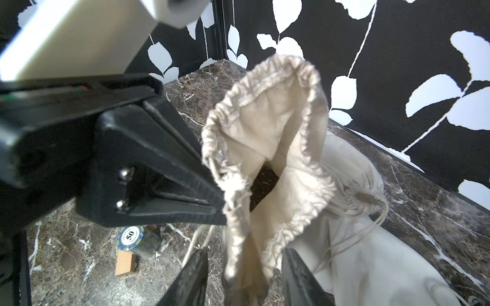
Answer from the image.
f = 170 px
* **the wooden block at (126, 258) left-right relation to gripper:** Left
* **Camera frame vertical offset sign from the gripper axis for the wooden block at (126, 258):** Down
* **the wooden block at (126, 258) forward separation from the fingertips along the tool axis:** 0.125m
